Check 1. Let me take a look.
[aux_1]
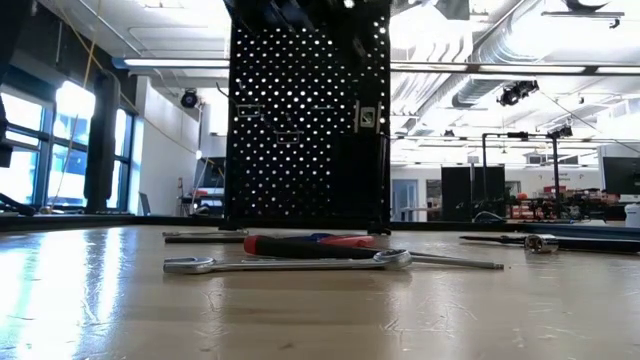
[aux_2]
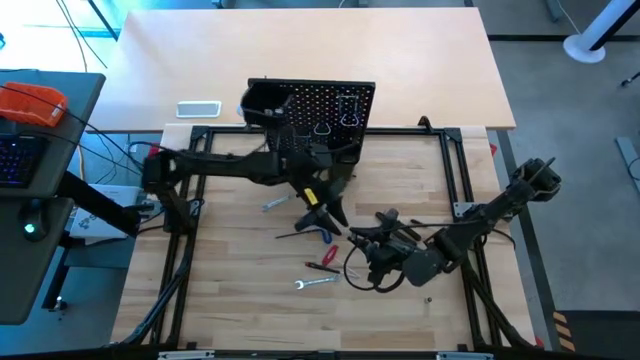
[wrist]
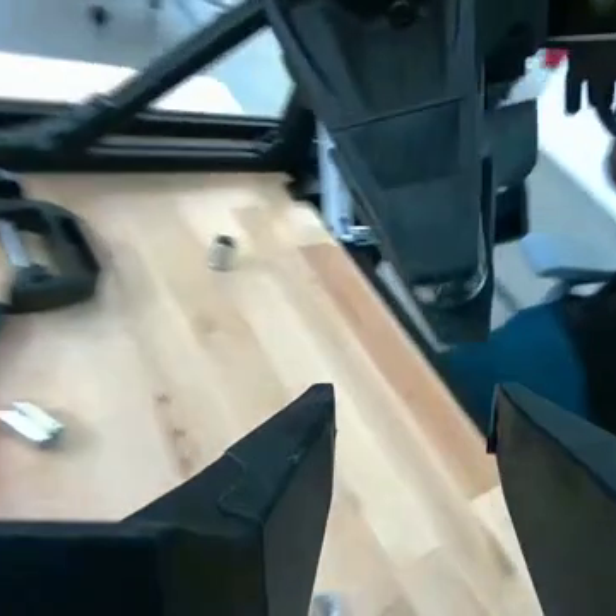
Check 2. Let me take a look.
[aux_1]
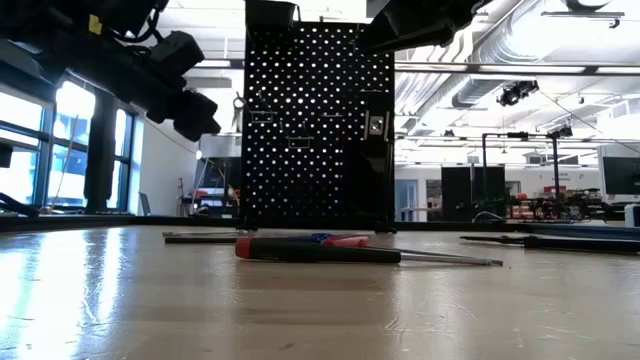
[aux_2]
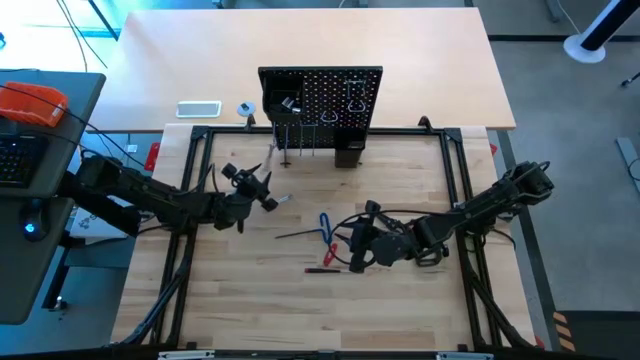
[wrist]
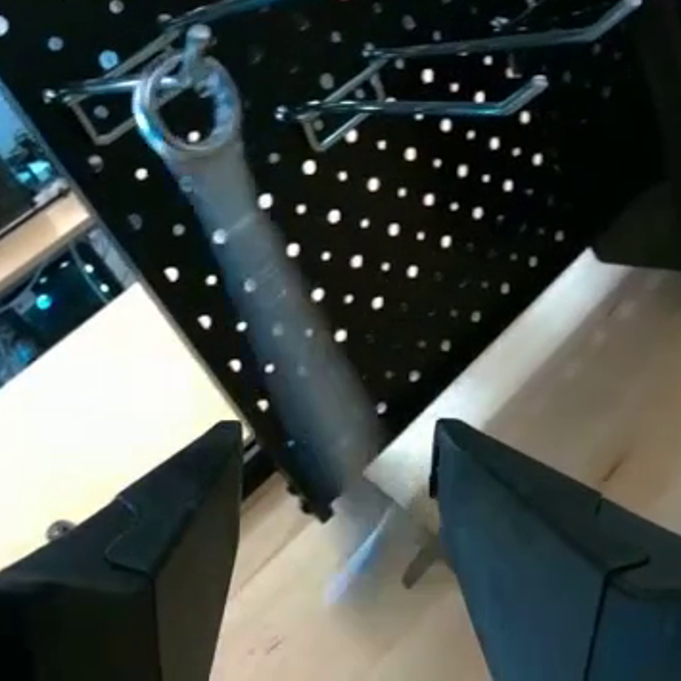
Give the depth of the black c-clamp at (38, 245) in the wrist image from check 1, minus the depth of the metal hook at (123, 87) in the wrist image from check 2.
6.6 in
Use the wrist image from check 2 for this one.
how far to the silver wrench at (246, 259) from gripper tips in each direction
left 1.1 in, up 0.1 in, forward 5.7 in
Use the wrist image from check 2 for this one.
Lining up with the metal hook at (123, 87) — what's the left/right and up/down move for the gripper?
left 2.6 in, up 2.5 in
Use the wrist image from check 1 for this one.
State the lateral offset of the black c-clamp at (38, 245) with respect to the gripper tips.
left 9.3 in
